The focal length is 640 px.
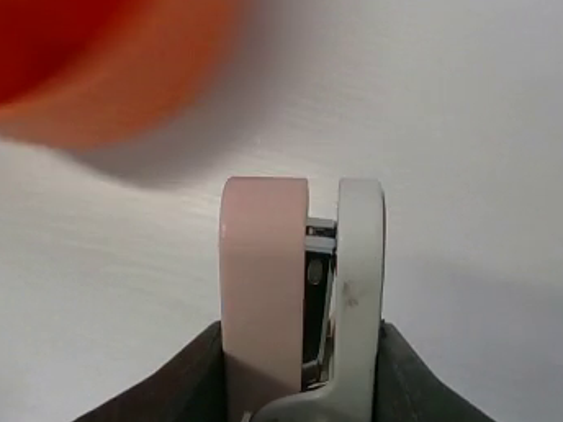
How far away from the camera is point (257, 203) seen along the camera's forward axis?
12.2 centimetres

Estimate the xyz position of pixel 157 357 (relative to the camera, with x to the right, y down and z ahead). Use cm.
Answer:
(-5.5, 6.6, 28.9)

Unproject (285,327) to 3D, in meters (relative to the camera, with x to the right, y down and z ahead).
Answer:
(0.001, 0.022, 0.122)

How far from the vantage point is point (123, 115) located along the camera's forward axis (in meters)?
0.25

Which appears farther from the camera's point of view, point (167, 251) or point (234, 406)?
point (167, 251)

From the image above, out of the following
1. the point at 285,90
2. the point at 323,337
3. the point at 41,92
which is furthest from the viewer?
the point at 285,90

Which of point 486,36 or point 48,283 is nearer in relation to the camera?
point 486,36

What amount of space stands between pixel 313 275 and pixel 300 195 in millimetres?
16

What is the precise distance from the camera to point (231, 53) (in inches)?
11.47

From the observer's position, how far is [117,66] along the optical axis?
21.5 centimetres

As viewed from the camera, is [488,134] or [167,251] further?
[167,251]

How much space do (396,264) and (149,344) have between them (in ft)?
0.38

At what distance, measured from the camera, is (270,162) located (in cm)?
28.6

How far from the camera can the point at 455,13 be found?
0.28m

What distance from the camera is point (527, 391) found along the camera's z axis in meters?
0.26

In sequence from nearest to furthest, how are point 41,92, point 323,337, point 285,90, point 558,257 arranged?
1. point 323,337
2. point 41,92
3. point 558,257
4. point 285,90

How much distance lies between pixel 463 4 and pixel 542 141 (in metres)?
0.07

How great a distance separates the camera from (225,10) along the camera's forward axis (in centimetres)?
28.0

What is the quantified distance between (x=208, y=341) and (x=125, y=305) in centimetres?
17.6

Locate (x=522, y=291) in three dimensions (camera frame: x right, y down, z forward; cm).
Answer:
(10.2, 3.4, 26.4)

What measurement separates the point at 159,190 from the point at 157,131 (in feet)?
0.09

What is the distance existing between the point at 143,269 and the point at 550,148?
0.608ft

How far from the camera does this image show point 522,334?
26.3cm
